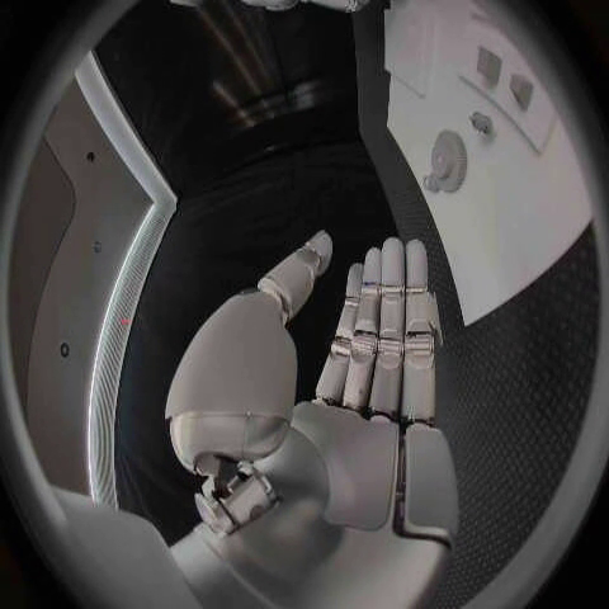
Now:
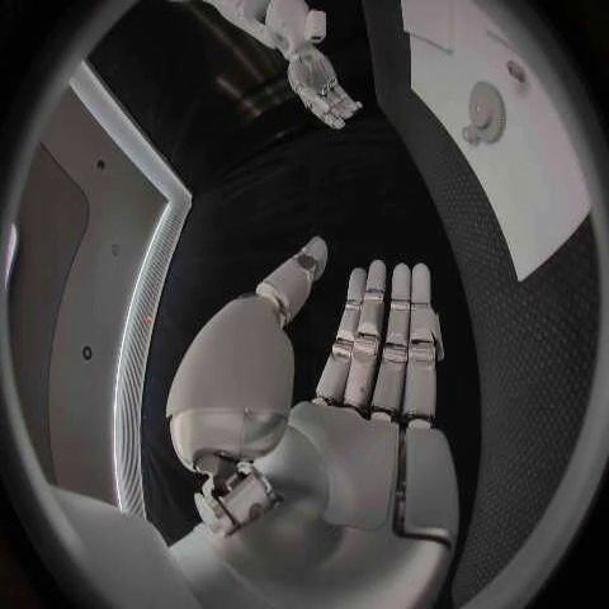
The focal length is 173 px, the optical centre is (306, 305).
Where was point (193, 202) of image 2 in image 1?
[178, 206]
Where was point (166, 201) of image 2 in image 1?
[151, 202]
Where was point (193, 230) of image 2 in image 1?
[176, 236]
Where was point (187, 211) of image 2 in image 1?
[171, 215]
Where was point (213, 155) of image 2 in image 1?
[202, 161]
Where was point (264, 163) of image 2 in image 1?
[252, 177]
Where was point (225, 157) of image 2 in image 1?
[213, 165]
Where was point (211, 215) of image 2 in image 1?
[194, 223]
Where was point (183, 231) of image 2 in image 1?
[166, 235]
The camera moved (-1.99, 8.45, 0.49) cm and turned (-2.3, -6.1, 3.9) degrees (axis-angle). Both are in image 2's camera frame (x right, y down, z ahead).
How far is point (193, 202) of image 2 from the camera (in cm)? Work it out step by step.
In image 1: (178, 206)
Lens distortion: too large to triangulate
Estimated depth ~ 157.1 cm
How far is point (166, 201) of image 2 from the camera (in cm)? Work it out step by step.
In image 1: (151, 202)
Lens distortion: too large to triangulate
Estimated depth ~ 124.1 cm
